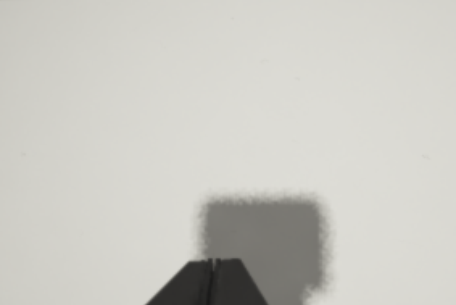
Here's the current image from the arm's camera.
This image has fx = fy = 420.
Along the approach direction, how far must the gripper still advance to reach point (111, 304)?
11.4 cm
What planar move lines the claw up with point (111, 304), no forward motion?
6.6 cm left / 8.2 cm down
